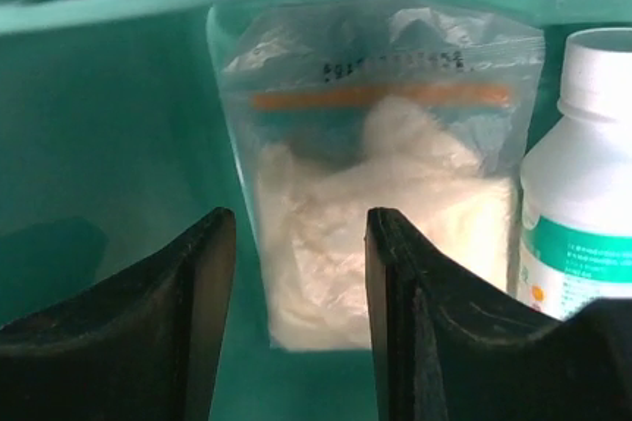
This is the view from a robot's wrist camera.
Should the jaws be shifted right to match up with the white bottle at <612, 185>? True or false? True.
